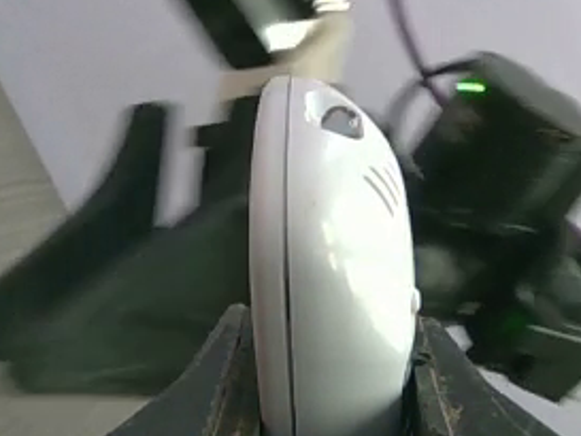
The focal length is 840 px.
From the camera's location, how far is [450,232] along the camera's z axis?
1.079 feet

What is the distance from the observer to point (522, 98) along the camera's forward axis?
29.7 centimetres

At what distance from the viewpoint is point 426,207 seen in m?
0.32

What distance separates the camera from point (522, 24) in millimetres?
769

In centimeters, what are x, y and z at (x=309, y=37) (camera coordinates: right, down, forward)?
(0.7, -6.6, 30.5)

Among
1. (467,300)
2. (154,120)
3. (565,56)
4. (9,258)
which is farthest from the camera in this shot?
(565,56)

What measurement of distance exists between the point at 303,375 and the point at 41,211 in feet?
2.16

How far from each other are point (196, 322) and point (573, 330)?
0.18 meters

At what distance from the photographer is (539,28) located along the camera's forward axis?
767mm

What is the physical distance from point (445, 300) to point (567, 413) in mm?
516

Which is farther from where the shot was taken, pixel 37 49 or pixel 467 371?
pixel 37 49

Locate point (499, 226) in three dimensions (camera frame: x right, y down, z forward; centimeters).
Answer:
(8.2, 0.3, 32.1)

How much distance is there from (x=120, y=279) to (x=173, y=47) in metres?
0.58

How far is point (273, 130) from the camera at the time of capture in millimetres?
102

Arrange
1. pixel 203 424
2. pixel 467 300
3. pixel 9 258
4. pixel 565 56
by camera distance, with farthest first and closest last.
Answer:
pixel 565 56 → pixel 9 258 → pixel 467 300 → pixel 203 424

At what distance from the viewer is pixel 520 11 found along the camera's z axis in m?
0.77

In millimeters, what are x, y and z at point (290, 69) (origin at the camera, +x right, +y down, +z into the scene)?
(0, -54, 304)

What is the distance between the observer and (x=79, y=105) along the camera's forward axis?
0.80 metres

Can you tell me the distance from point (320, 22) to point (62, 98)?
0.55m

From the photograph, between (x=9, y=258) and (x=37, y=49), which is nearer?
(x=9, y=258)

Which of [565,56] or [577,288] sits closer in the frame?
[577,288]

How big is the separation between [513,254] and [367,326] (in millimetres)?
260

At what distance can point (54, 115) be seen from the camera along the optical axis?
806 millimetres
